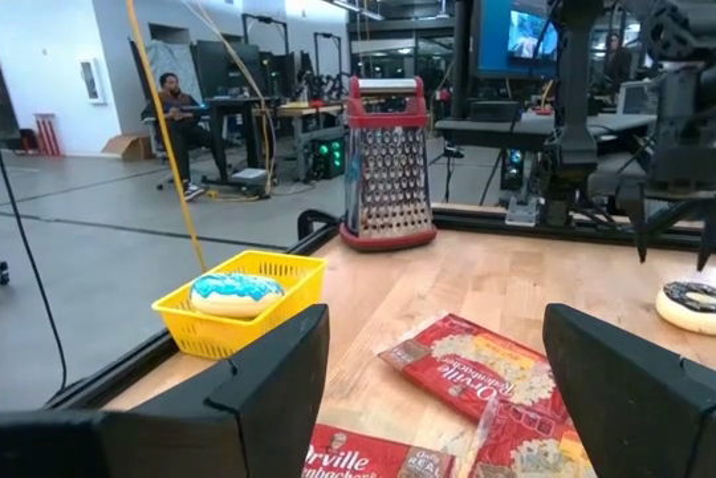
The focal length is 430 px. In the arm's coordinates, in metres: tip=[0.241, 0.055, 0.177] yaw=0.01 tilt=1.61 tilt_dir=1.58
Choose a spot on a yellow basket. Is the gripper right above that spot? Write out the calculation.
Yellow basket: pixel (211, 336)
Going straight down, the gripper lands: below the picture
Gap right in the picture ~ -0.181 m
Gap up in the picture ~ 0.243 m
Picture right, in the arm's axes = (cos(yaw), sin(yaw)) = (cos(0.01), sin(0.01)) = (1.000, 0.010)
Picture up, in the arm's axes = (-sin(yaw), cos(yaw)) = (-0.010, 1.000)
Move = gap right * picture right + gap up * picture up = -0.181 * (1.000, 0.010) + 0.243 * (-0.010, 1.000) = (-0.183, 0.241) m
Target = tip + move = (0.241, 0.055) + (-0.183, 0.241) = (0.058, 0.296) m
Distance to move = sqrt((-0.183)**2 + 0.241**2) = 0.303 m
Lined up (within 0.02 m)? 0.303 >= 0.02, so no
